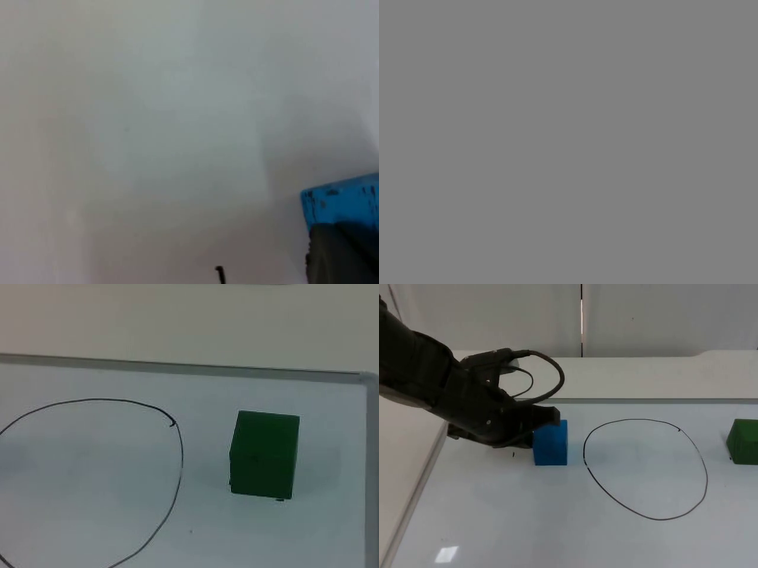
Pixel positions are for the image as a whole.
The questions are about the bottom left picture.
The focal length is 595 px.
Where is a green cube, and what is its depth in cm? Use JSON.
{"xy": [265, 453], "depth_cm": 44.5}
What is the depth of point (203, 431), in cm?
53.8
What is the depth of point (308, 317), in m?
0.653
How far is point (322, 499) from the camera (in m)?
0.479
